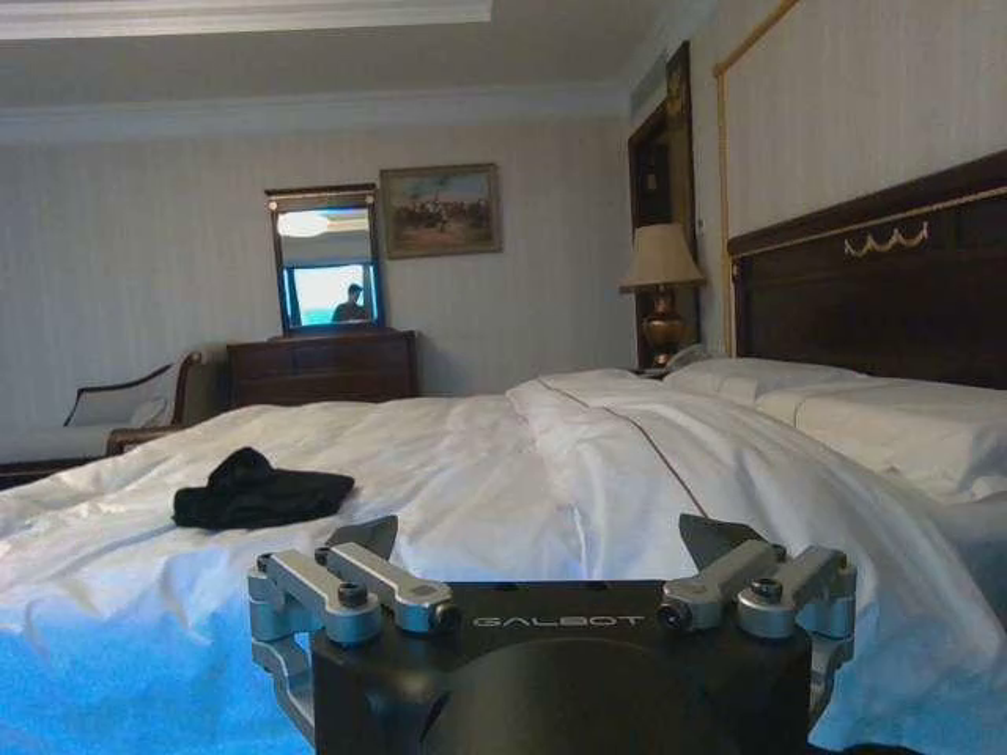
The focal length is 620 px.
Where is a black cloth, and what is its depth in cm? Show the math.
Pixel: (246, 494)
Edge pixels: (177, 490), (353, 483)
Span in pixels = sqrt((353 - 177)**2 + (490 - 483)**2) = 176 px
Physical span ~ 28.6 cm
Distance = focal length * physical span / span in pixels = 620 * 28.6 / 176 = 100.8 cm
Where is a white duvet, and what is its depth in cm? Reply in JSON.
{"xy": [564, 478], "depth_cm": 101.6}
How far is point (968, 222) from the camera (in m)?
1.456
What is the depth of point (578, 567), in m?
0.799
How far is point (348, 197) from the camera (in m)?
4.172
